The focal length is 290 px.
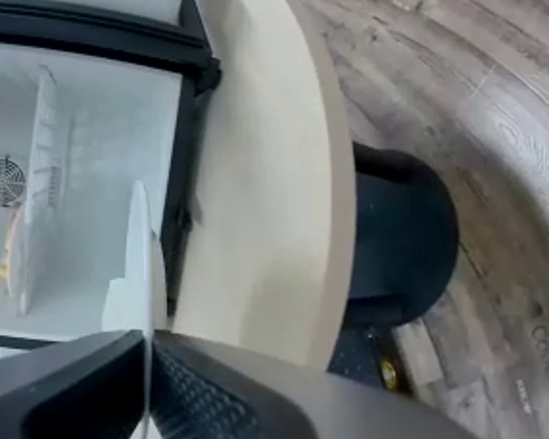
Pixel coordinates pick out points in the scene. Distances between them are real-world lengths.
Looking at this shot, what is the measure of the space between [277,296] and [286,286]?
0.047 ft

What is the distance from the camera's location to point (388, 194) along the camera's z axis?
98.3cm

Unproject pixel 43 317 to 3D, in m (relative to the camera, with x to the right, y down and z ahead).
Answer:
(-0.314, 0.154, 0.316)

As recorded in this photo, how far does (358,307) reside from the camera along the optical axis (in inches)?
31.47

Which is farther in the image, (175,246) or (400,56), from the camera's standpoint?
(400,56)

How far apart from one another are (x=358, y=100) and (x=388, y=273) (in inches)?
24.13

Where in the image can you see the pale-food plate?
(133, 280)

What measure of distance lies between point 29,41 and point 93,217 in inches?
13.53

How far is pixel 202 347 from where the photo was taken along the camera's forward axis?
0.316ft

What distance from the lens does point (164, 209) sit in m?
0.350

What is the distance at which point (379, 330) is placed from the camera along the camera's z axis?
0.907 meters

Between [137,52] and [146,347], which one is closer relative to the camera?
[146,347]

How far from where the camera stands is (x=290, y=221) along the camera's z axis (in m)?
0.224

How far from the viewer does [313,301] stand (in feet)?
0.649

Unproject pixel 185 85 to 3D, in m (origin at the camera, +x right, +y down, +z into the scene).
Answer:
(-0.104, -0.171, 0.333)

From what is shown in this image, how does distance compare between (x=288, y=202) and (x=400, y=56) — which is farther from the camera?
(x=400, y=56)

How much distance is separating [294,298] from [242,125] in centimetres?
17.7

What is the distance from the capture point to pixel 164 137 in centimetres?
34.6
